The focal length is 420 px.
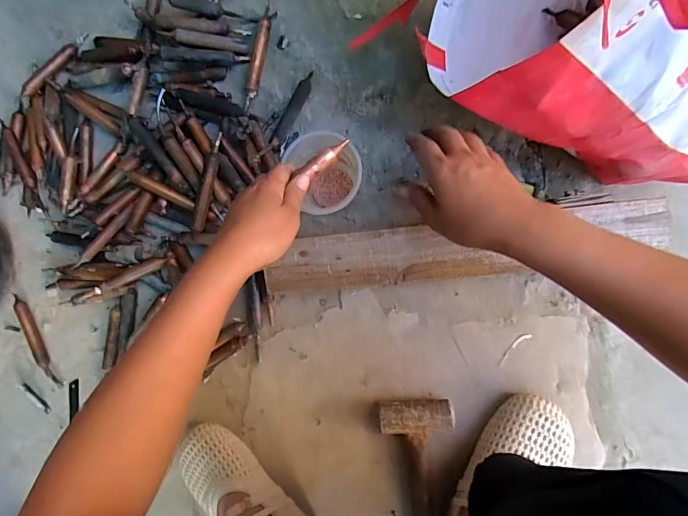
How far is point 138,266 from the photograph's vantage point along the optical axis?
0.577 m

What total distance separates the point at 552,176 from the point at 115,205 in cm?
60.5

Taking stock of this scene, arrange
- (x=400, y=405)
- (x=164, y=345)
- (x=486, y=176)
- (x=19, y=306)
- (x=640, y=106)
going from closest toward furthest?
1. (x=164, y=345)
2. (x=486, y=176)
3. (x=640, y=106)
4. (x=400, y=405)
5. (x=19, y=306)

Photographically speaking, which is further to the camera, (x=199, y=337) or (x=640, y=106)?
(x=640, y=106)

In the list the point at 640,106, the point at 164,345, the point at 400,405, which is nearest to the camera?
the point at 164,345

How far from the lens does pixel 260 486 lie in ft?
1.815

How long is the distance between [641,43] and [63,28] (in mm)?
722

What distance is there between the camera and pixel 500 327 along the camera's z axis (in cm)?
56.8

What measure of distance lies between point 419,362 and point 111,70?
0.586 meters

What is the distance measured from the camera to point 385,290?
0.579 meters

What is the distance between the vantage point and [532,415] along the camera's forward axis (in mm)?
531

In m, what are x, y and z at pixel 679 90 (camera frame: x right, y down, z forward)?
(0.291, -0.146, 0.398)

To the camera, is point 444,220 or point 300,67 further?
point 300,67

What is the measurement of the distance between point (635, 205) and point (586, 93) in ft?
0.554

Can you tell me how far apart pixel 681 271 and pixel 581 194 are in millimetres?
228

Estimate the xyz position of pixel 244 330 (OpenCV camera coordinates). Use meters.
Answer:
(-0.144, 0.104, 0.595)

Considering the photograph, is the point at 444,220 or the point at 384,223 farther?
the point at 384,223

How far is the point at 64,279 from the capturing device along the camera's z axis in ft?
1.977

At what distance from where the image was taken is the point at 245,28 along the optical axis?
582 millimetres

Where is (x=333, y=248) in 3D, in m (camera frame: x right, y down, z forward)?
(-0.015, -0.012, 0.534)

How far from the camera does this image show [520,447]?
52.5 cm

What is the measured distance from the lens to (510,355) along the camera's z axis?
22.29 inches

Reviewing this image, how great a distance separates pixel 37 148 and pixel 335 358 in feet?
1.764
